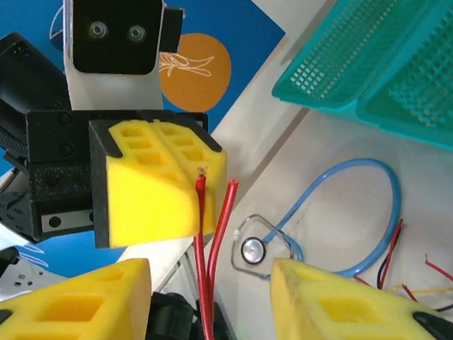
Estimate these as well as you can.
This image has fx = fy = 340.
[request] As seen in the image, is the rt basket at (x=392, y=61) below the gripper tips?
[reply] no
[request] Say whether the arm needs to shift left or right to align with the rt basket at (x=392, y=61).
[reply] right
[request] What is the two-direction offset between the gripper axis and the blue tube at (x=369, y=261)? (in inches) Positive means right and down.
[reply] (7.5, 8.7)
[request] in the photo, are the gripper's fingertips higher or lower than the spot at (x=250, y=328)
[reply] higher
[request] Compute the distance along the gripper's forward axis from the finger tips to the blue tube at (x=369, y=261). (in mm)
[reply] 233
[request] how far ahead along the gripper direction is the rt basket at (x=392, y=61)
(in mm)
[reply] 354
